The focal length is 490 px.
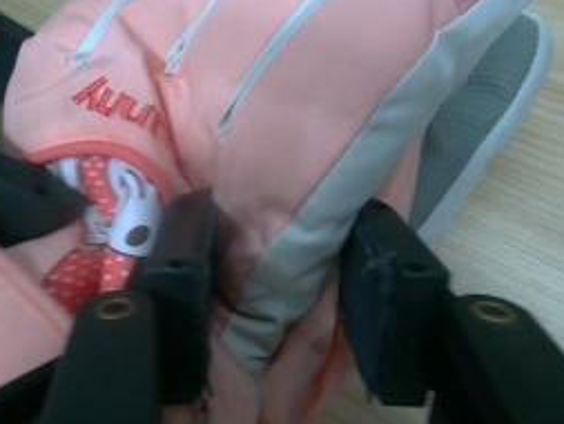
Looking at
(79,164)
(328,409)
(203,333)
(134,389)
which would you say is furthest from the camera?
(328,409)

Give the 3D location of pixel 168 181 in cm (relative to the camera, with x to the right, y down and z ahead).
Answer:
(-2.3, -0.6, 9.4)

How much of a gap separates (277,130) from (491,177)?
3.78 inches

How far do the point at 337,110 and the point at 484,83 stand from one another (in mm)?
74

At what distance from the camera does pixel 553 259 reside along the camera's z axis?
147 mm

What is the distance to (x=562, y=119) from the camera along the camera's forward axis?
6.44 inches

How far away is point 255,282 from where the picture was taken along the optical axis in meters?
0.09

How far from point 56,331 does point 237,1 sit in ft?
0.22

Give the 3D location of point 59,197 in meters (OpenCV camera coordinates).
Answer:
(-0.042, -0.003, 0.087)

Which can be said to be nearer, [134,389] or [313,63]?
[134,389]

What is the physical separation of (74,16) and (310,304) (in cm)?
8.2

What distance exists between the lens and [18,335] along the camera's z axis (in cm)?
7.4

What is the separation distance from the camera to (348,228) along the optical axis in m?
0.09

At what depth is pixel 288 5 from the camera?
3.38 inches

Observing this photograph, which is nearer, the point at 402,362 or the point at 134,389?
the point at 134,389

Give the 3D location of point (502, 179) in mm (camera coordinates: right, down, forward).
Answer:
(67, -10, 156)

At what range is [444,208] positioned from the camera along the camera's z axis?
132mm

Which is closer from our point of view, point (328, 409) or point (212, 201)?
point (212, 201)

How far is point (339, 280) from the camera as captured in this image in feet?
0.32

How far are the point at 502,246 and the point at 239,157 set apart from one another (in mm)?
95

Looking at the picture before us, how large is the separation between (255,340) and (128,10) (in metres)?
0.07

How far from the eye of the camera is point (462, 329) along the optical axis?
2.60 inches

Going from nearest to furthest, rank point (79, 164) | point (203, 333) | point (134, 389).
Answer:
point (134, 389), point (203, 333), point (79, 164)
